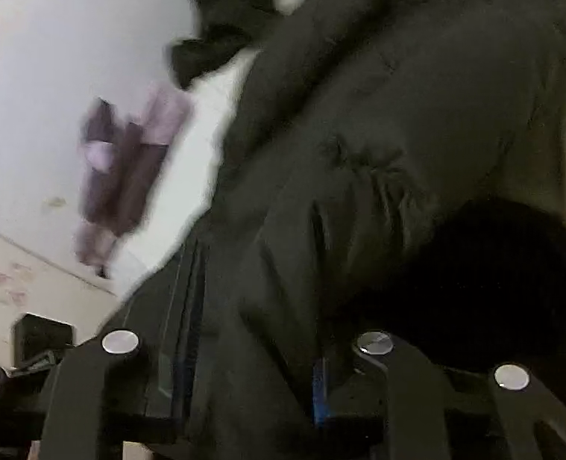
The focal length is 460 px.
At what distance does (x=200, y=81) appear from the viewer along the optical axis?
3.433 ft

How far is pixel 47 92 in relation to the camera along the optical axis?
1.176 meters

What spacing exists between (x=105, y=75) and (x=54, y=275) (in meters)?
0.620

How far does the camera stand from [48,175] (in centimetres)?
114.5

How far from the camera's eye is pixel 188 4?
1427 millimetres

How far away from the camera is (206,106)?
0.961 m

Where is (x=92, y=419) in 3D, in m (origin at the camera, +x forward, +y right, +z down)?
(0.066, -0.029, 0.032)

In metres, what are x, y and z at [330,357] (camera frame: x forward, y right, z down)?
(0.090, 0.010, 0.026)

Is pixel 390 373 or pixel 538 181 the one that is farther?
pixel 538 181

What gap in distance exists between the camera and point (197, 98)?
99.2 centimetres

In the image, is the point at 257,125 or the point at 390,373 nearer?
the point at 390,373

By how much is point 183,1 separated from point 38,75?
574mm

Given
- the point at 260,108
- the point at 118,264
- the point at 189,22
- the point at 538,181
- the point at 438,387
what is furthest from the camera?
the point at 189,22

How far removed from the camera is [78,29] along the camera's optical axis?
4.093 feet

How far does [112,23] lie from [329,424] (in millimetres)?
1511

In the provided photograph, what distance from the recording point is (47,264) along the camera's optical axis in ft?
3.647

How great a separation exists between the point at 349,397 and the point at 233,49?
3.408 feet

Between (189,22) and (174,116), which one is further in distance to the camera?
(189,22)

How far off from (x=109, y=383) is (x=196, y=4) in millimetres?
1161

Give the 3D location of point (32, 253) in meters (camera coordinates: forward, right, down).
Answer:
(1.097, -0.655, 0.086)

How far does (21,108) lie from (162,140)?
22.08 inches

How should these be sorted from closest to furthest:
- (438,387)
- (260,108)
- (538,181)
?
(438,387)
(538,181)
(260,108)

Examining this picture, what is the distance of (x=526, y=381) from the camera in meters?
0.076
